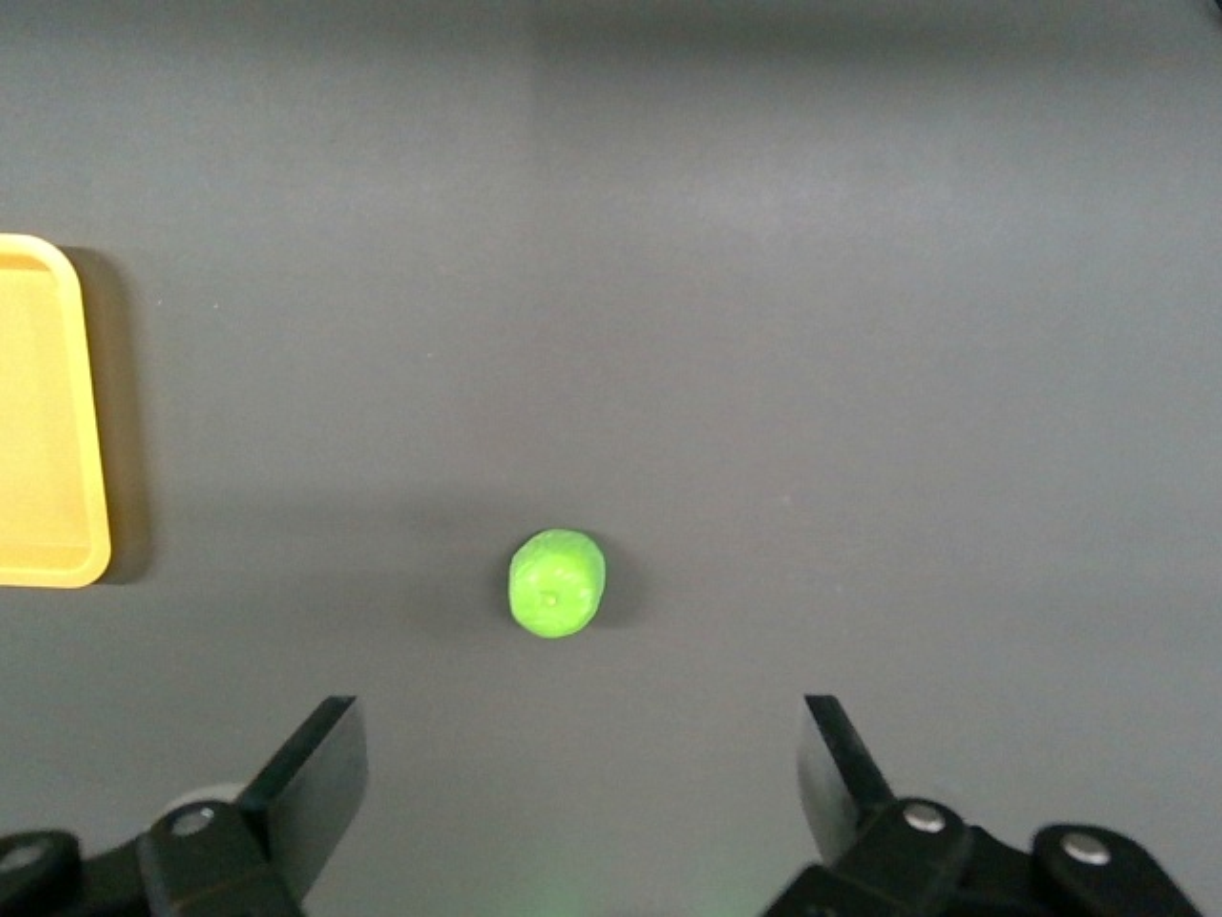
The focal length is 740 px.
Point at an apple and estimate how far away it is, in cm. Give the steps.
Position in the image: (556, 583)
Endpoints: (557, 530), (557, 637)
Apparent size = 637 - 530 = 107 px
True size ≈ 7.9 cm
Depth = focal length * true size / apparent size = 740 * 7.9 / 107 = 54.6 cm
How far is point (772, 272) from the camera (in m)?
0.538
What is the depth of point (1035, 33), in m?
0.502
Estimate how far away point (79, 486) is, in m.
0.581
